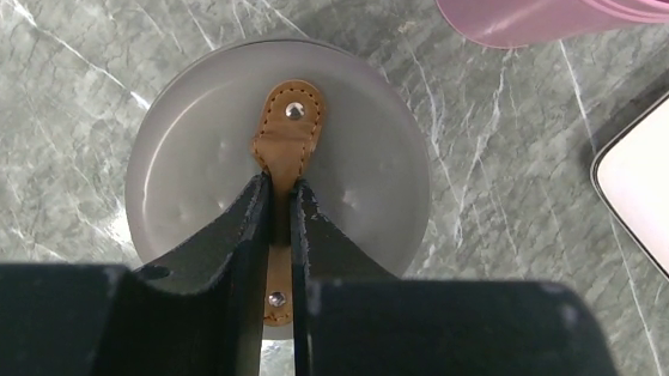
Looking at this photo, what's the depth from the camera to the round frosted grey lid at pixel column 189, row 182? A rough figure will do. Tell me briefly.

Roughly 154 mm from the viewpoint.

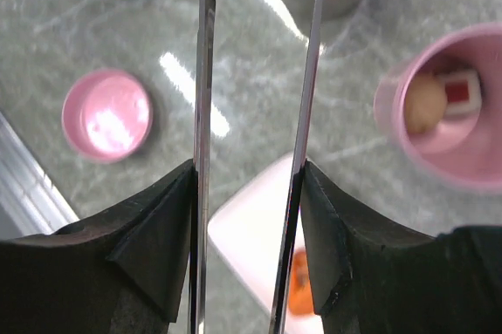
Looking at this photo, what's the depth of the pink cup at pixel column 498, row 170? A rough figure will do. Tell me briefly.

Roughly 241 mm from the viewpoint.

